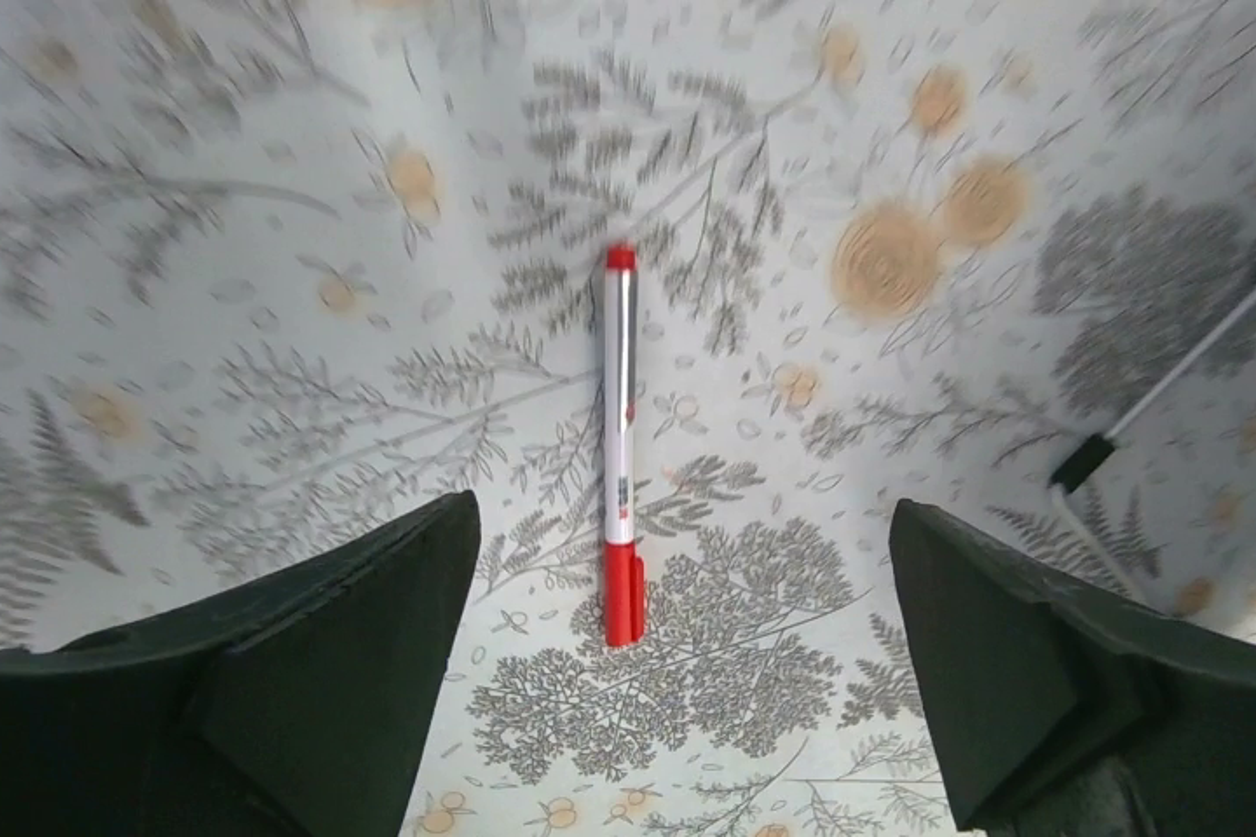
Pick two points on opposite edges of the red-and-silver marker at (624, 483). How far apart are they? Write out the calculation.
Real span ≈ 14.1 cm
Edge pixels: (624, 244), (624, 644)
Span in pixels = 644 - 244 = 400 px
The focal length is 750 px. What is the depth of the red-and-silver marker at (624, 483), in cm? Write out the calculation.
Depth = focal length · real span / span in pixels = 750 · 14.1 / 400 = 26.4 cm
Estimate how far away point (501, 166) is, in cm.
22.6
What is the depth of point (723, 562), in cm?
28.1
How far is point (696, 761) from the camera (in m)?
0.305
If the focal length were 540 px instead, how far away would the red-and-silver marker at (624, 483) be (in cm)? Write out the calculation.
Depth = focal length · real span / span in pixels = 540 · 14.1 / 400 = 19.0 cm
